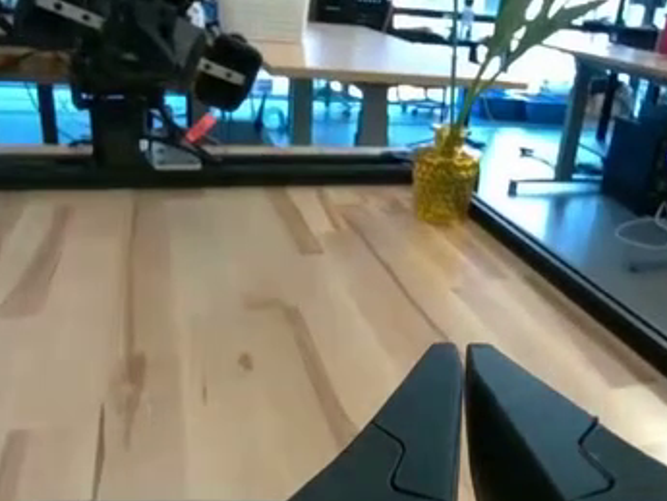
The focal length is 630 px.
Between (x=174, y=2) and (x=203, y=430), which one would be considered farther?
(x=174, y=2)

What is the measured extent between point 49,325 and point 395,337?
234 mm

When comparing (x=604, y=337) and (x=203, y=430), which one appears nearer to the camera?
(x=203, y=430)

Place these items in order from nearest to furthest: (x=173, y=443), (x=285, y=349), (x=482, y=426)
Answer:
(x=482, y=426)
(x=173, y=443)
(x=285, y=349)

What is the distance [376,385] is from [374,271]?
0.17 m

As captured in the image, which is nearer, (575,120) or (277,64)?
(277,64)

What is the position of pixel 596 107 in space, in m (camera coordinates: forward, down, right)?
(4.423, -1.051, 1.927)

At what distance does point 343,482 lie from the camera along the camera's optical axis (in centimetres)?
6.1

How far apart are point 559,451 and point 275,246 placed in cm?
53.3

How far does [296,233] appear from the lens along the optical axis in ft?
2.05

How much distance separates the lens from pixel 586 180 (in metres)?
3.87

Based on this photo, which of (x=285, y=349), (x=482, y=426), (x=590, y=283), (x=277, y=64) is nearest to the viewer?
(x=482, y=426)

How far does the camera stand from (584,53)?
118.85 inches

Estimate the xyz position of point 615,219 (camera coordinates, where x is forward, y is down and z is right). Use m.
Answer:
(3.298, -0.172, 1.554)

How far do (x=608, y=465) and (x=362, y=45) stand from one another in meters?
2.43

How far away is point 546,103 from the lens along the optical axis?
530.5 cm

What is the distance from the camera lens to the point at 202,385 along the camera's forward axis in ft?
1.27

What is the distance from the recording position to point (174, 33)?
524 mm

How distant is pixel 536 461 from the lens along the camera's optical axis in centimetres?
6.5

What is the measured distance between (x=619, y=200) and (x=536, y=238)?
3.34 meters

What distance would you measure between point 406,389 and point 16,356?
1.278 ft

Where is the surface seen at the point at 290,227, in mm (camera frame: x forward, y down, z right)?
(642, -23, -40)

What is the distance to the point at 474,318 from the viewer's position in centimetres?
47.9
